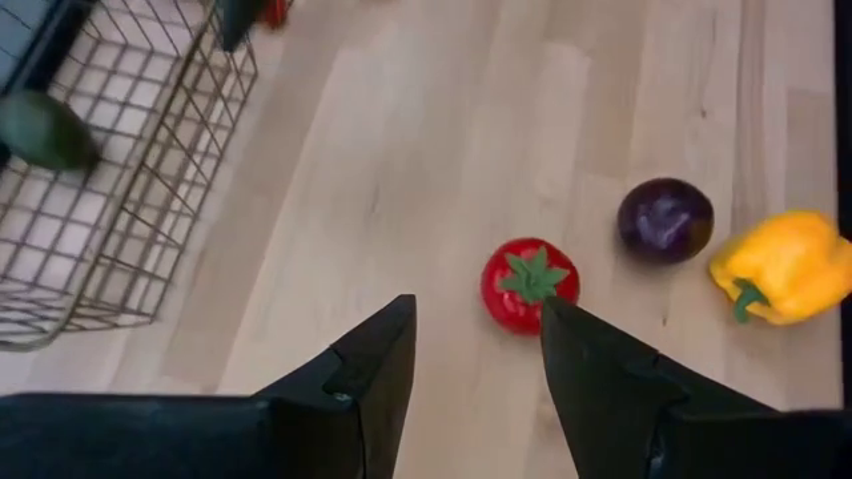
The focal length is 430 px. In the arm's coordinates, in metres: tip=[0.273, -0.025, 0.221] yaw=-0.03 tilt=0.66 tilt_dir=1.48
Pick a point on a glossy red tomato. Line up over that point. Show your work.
Glossy red tomato: pixel (530, 282)
Going straight down, the gripper lands at: (431, 361)
Gap right in the picture ≈ 0.062 m
Gap up in the picture ≈ 0.046 m
Picture right, in the arm's axes = (cos(yaw), sin(yaw)) = (cos(-0.03), sin(-0.03)) = (1.000, -0.030)
Picture up, in the arm's axes = (-sin(yaw), cos(yaw)) = (0.030, 1.000)
Move = gap right × picture right + gap up × picture up = 0.062 × (1.000, -0.030) + 0.046 × (0.030, 1.000) = (0.063, 0.044) m
Goal = tip + move = (0.273, -0.025) + (0.063, 0.044) = (0.336, 0.019) m
Length of the move = √(0.063² + 0.044²) = 0.077 m
Already lined up (within 0.02 m)? 0.077 ≥ 0.02, so no
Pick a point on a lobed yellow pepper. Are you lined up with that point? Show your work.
Lobed yellow pepper: pixel (787, 266)
Going straight down, the gripper lands at: (431, 361)
Gap right in the picture ≈ 0.237 m
Gap up in the picture ≈ 0.057 m
Picture right, in the arm's axes = (cos(yaw), sin(yaw)) = (cos(-0.03), sin(-0.03)) = (1.000, -0.030)
Picture up, in the arm's axes = (-sin(yaw), cos(yaw)) = (0.030, 1.000)
Move = gap right × picture right + gap up × picture up = 0.237 × (1.000, -0.030) + 0.057 × (0.030, 1.000) = (0.239, 0.050) m
Goal = tip + move = (0.273, -0.025) + (0.239, 0.050) = (0.512, 0.025) m
Length of the move = √(0.239² + 0.050²) = 0.244 m
Lined up (within 0.02 m)? 0.244 ≥ 0.02, so no
